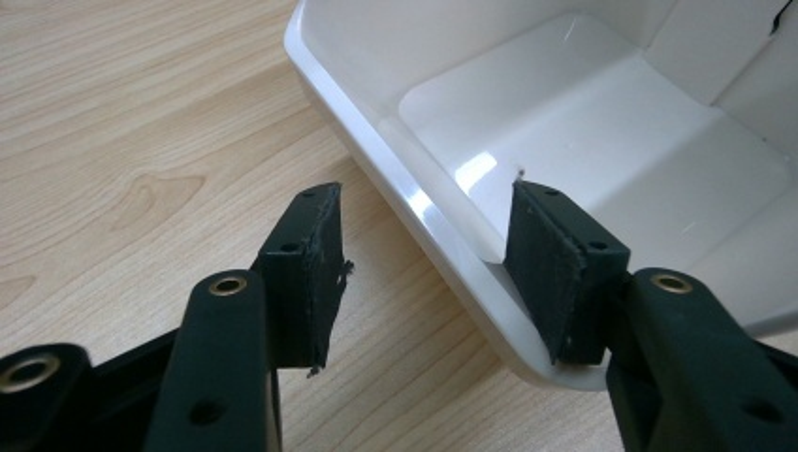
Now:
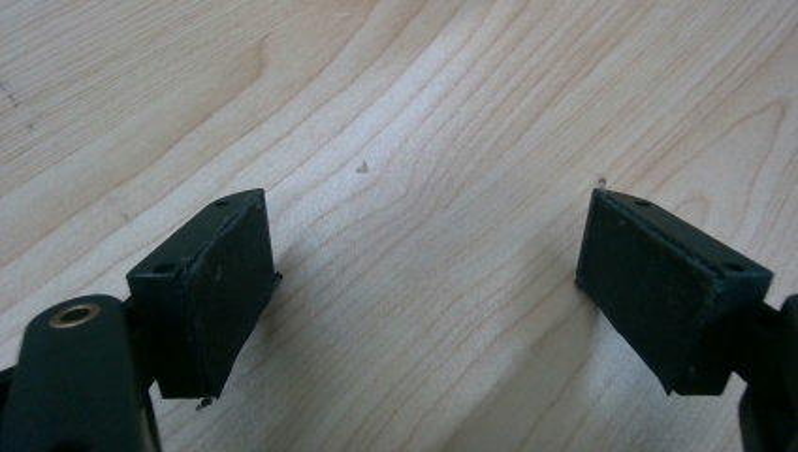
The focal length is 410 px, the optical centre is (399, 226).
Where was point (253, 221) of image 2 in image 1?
on the gripper
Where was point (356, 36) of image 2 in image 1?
out of view
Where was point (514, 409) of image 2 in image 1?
out of view
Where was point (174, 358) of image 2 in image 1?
on the gripper
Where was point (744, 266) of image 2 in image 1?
on the gripper
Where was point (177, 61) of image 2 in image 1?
out of view
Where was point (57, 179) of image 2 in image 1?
out of view
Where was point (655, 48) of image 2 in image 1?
out of view
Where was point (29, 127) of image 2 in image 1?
out of view
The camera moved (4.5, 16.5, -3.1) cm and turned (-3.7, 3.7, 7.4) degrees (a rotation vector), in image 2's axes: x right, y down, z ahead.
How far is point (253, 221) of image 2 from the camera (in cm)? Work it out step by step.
Same point in image 1: it moves with the camera, so can't triangulate
Depth by eye ≈ 8.3 cm
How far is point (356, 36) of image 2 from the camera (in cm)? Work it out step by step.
Same point in image 1: out of view, so can't triangulate
Depth by eye ≈ 13.8 cm
